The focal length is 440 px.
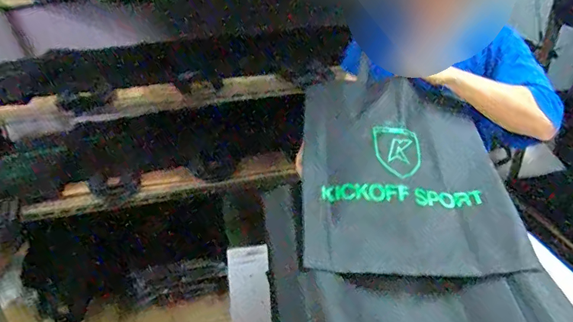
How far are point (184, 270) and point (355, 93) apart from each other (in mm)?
1446

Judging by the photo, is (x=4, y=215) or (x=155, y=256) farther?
(x=155, y=256)

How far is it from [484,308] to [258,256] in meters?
0.51

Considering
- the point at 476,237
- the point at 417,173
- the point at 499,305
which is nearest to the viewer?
the point at 499,305

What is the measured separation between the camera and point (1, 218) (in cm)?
135.2

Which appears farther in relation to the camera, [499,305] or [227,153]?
[227,153]

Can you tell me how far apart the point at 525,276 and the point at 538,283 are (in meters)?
0.02

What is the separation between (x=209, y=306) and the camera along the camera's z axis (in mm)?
2013

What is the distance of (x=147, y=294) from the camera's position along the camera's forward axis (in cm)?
194.3

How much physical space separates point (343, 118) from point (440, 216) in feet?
0.81

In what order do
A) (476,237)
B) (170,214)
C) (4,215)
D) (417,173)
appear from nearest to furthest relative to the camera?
(476,237) < (417,173) < (4,215) < (170,214)

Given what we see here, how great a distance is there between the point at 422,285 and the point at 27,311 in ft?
5.65

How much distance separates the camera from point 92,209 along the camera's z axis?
1513 mm

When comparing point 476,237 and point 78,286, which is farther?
point 78,286

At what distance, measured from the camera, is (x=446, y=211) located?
2.570ft

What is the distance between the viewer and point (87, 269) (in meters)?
1.80

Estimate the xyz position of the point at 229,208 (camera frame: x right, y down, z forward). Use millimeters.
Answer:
(-220, 183, 1704)

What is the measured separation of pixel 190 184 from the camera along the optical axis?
1.56m

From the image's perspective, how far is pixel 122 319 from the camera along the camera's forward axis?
6.390 ft

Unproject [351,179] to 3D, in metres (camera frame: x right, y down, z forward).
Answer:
(0.123, 0.035, 0.824)

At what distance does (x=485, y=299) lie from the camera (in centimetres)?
66.4

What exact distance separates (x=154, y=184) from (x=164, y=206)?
210 millimetres

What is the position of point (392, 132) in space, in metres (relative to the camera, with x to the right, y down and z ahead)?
(0.196, -0.053, 0.814)
